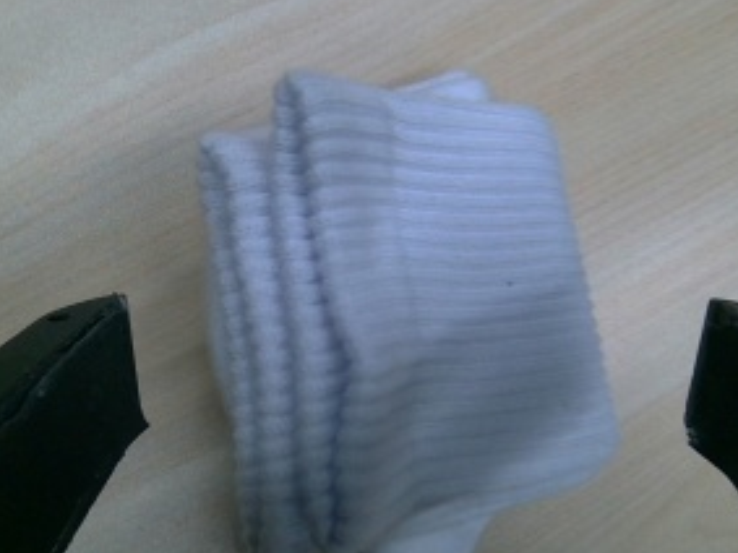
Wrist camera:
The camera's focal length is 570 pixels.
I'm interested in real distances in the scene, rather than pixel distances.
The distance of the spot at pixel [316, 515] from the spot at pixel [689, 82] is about 135mm.
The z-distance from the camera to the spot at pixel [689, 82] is 143mm.
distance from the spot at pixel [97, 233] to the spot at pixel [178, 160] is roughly 23mm
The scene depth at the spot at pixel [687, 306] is 144mm.
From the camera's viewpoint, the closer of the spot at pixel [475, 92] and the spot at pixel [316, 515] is the spot at pixel [316, 515].
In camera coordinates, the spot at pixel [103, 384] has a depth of 77mm.
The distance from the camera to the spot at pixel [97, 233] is 120mm.
